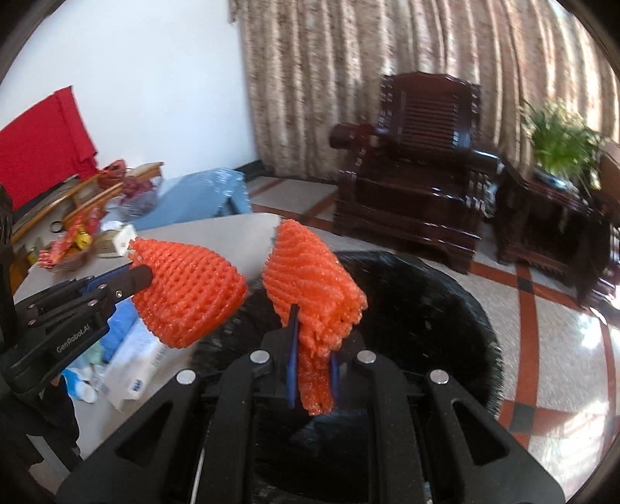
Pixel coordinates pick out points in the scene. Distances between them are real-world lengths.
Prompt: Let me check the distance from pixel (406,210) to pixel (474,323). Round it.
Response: ~90 cm

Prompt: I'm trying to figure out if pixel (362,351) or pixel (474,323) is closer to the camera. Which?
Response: pixel (362,351)

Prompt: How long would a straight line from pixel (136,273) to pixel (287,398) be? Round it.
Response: ~14 cm

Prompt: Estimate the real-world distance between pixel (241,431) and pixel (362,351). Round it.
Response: ~5 cm

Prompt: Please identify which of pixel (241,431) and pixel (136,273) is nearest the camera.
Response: pixel (241,431)

